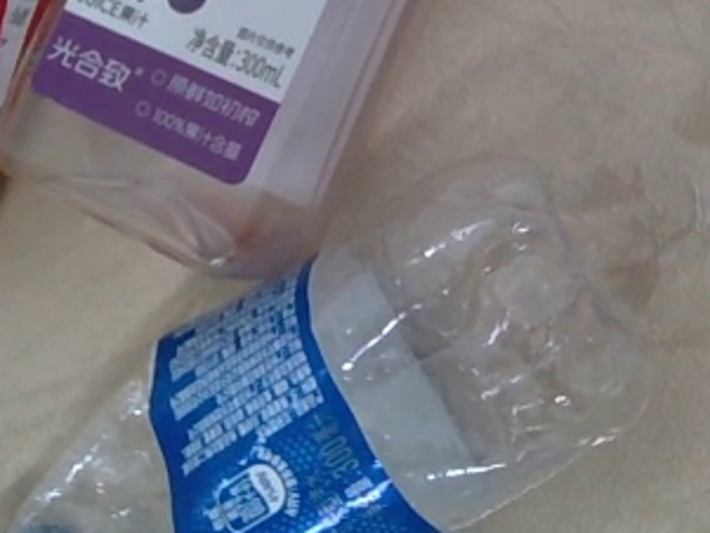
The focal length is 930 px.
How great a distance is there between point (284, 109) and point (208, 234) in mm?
28

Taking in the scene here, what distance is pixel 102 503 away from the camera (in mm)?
192

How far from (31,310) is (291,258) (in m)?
0.077

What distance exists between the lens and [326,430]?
16.4 cm

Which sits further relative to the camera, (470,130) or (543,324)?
(470,130)

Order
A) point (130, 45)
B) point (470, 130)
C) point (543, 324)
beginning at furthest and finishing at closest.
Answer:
point (470, 130) > point (130, 45) > point (543, 324)

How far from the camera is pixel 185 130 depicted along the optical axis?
0.178 metres

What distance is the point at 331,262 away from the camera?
0.175 meters

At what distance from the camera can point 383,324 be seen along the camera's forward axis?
16.3 cm

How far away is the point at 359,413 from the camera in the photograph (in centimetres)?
16.2

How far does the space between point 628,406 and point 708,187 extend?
6.1 cm

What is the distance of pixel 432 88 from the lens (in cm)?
20.7

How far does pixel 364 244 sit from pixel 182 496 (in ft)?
0.182

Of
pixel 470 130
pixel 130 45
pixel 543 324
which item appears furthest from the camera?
pixel 470 130

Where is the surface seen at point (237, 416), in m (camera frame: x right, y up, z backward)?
(-0.020, -0.026, -0.173)

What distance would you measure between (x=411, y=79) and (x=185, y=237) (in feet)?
0.211

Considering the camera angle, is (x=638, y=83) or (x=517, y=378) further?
(x=638, y=83)

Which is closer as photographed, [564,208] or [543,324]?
[543,324]

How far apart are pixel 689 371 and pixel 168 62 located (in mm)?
122

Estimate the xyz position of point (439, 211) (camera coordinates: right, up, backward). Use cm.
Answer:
(1.5, 1.0, -16.3)

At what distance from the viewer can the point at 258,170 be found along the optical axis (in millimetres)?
175

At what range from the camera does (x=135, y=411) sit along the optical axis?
19.2cm

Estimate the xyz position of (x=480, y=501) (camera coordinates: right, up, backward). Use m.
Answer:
(0.022, -0.039, -0.163)
